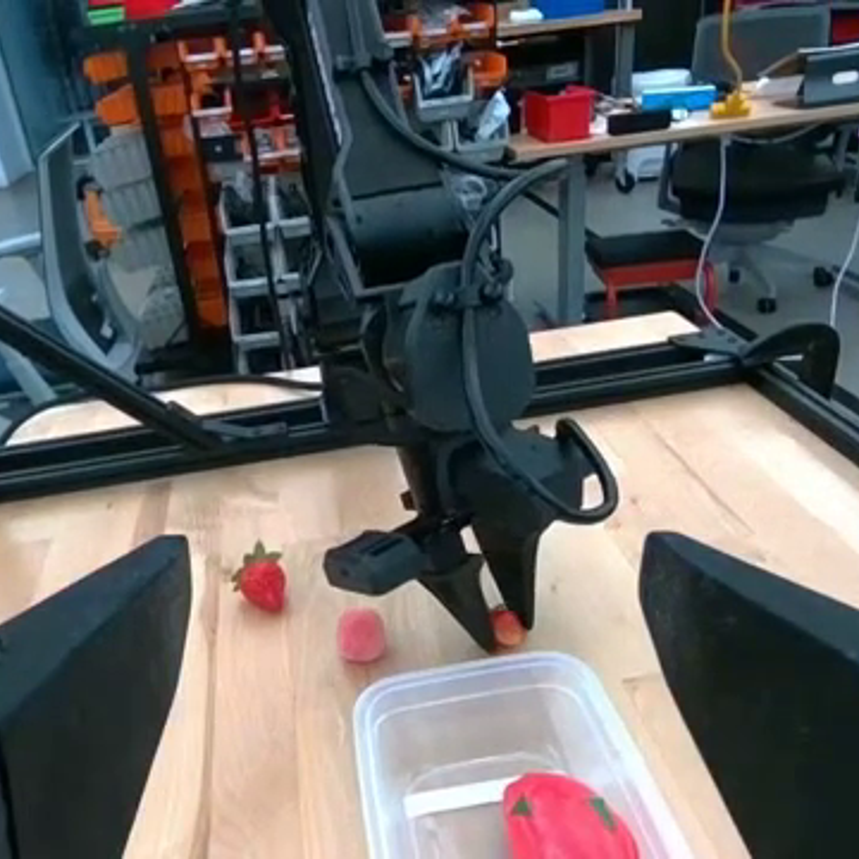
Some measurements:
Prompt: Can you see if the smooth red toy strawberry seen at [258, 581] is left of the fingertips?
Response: yes

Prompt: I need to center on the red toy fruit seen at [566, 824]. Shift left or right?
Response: right

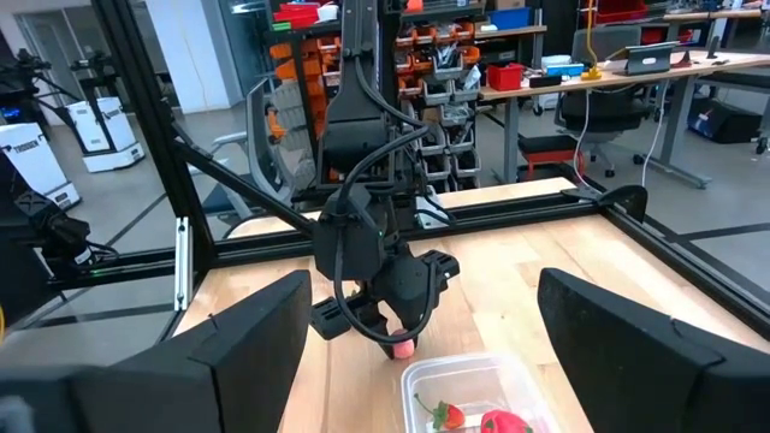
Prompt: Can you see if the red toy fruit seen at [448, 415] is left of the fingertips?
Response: no

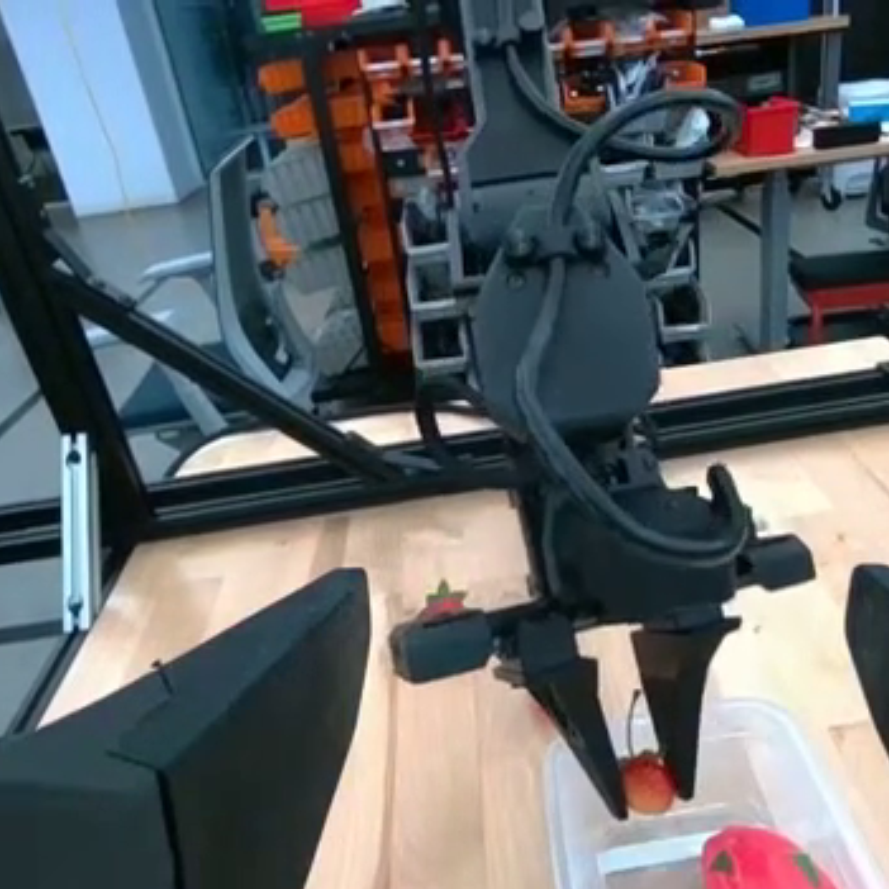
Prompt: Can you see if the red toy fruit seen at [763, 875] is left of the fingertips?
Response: no

